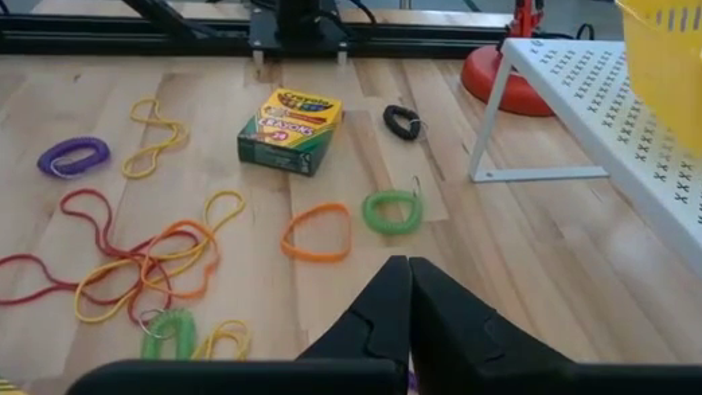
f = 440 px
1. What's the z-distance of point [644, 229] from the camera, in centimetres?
38.5 cm, roughly.
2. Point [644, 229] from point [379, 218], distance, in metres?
My estimate is 0.247 m.
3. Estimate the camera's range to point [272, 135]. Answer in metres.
Estimated at 0.404 m.
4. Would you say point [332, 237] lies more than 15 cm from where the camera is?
Yes
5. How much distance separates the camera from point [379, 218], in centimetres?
The depth is 37.0 cm.
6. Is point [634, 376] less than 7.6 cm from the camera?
Yes
